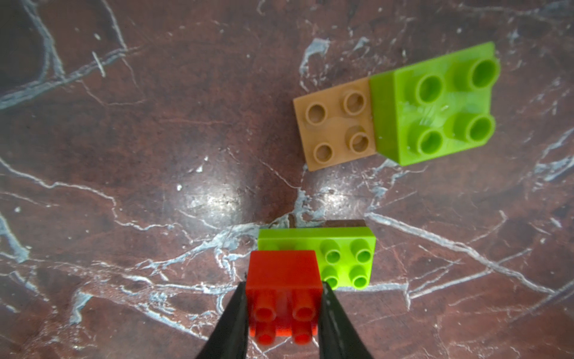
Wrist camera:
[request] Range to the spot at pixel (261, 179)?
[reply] Approximately 10.7cm
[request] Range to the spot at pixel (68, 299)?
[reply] Approximately 13.0cm
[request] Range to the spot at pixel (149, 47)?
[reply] Approximately 8.7cm
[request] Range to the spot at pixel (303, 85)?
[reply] Approximately 9.3cm
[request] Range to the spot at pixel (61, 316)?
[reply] Approximately 13.5cm
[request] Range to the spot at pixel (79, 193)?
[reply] Approximately 10.8cm
